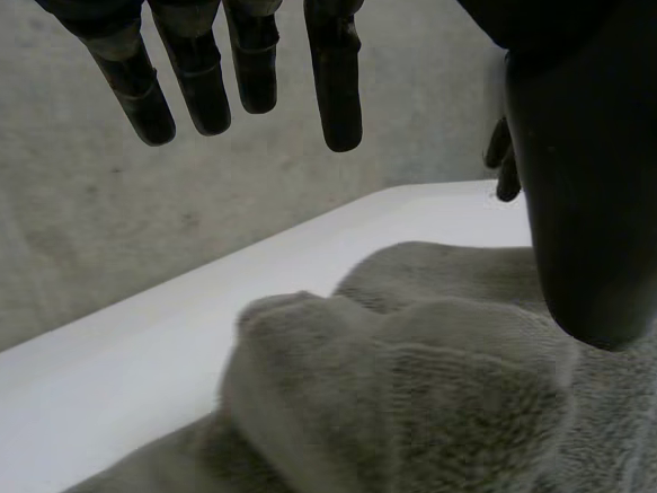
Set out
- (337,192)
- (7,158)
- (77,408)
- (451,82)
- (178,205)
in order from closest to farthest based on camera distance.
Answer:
(77,408)
(7,158)
(178,205)
(337,192)
(451,82)

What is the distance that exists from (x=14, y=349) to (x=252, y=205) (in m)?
0.376

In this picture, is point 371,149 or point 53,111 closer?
point 53,111

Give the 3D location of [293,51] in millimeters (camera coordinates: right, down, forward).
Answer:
(-61, -343, 778)

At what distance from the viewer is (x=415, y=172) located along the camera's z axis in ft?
3.332

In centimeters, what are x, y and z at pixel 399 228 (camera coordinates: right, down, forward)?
(9.5, -2.4, 58.7)

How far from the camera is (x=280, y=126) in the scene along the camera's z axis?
768mm

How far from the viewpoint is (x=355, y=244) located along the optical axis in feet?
1.889

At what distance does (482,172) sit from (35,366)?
1.099 m

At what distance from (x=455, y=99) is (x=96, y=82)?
0.836m

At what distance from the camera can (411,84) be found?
994 millimetres

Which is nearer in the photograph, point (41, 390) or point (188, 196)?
point (41, 390)

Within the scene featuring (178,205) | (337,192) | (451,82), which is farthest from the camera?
(451,82)

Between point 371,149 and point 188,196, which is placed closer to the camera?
point 188,196

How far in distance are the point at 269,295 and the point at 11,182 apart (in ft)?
1.103

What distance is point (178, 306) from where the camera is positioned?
1.739 feet

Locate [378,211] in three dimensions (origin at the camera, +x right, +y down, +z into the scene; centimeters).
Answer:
(8.2, -5.8, 73.3)

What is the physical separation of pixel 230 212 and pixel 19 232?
0.280 metres

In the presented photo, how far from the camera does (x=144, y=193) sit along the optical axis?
0.625 metres

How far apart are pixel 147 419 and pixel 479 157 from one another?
1.099 metres

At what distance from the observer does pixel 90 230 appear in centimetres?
58.2

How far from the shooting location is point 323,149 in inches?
32.88

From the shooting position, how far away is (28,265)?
539mm
